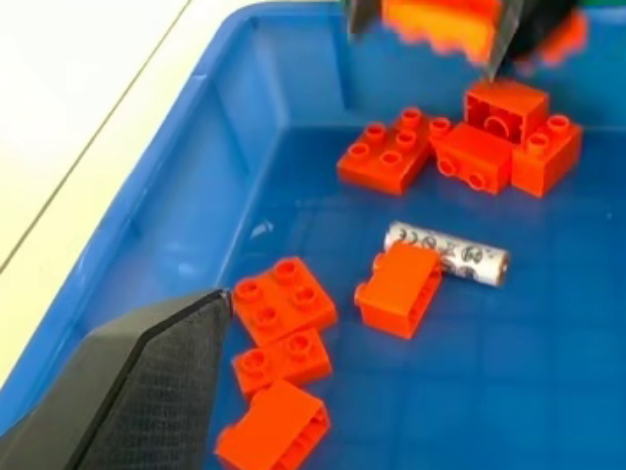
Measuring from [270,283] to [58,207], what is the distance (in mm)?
122

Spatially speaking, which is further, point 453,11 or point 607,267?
point 607,267

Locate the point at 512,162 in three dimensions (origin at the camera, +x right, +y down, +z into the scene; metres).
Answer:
(0.081, -0.029, 0.274)

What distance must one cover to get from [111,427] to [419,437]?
16.2 cm

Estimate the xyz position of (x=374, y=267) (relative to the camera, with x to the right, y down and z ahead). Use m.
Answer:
(0.023, 0.012, 0.251)

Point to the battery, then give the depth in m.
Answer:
(448, 253), 0.248 m

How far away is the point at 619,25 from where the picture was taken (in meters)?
0.266

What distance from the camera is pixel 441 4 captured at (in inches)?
8.67

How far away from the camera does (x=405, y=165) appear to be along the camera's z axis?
288 millimetres

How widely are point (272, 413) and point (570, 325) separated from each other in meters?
0.106

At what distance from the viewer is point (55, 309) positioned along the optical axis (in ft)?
0.651

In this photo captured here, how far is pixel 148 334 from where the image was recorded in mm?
78

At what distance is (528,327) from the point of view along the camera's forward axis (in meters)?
0.233

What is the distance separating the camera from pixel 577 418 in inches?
8.14

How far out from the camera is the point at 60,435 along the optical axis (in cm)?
6.5

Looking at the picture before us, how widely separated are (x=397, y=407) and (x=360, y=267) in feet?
0.205

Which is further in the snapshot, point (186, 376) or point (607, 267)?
point (607, 267)
